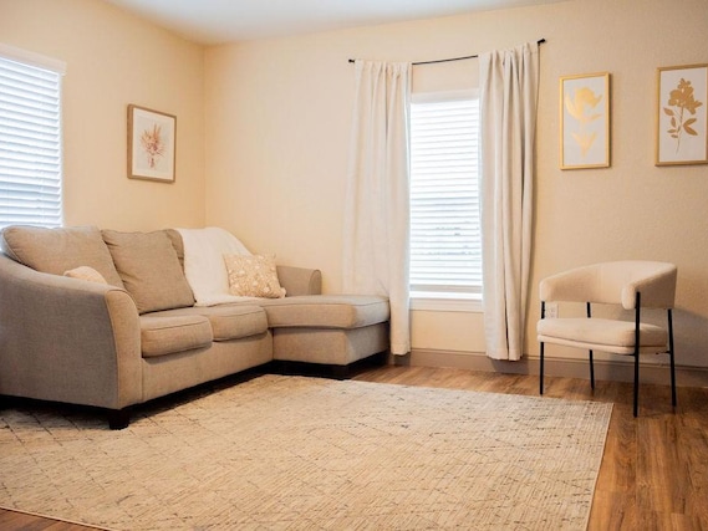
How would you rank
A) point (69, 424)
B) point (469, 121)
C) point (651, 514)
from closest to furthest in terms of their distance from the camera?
point (651, 514) → point (69, 424) → point (469, 121)

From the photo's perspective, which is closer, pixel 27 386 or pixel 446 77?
pixel 27 386

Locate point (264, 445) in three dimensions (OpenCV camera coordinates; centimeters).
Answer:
(-39, 78, 300)

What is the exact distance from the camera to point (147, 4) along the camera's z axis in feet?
15.1

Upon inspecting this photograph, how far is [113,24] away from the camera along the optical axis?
4676mm

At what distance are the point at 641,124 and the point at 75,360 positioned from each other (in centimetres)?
357

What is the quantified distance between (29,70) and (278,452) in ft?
9.04

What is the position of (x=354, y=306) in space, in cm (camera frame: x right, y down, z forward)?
(0, 26, 438)

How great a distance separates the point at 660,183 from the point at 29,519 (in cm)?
386

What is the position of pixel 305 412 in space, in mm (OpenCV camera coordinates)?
(-251, 761, 3587)

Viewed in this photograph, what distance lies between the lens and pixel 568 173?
4555 mm

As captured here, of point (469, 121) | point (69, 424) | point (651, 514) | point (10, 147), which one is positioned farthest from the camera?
point (469, 121)

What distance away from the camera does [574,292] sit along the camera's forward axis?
4.15m

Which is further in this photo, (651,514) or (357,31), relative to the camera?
(357,31)

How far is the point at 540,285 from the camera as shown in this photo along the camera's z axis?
413 cm

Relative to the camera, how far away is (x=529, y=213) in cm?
456

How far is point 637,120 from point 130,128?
11.1 ft

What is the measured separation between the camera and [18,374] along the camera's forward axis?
3.44m

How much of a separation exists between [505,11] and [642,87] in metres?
1.05

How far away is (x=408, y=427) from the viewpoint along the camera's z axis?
10.8 feet

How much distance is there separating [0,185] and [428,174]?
2.77 meters

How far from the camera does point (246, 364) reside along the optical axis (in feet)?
14.1

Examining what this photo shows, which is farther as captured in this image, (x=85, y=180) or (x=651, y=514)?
(x=85, y=180)
